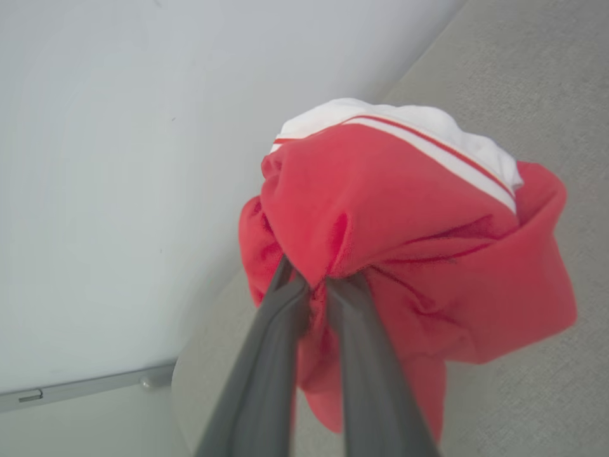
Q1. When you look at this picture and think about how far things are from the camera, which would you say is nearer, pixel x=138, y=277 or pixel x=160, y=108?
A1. pixel x=160, y=108

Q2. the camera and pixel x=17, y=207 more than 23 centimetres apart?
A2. yes

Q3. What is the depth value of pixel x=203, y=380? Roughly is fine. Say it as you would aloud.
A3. forty-eight centimetres

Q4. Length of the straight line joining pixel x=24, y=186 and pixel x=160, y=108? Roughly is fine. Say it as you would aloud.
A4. eighteen centimetres

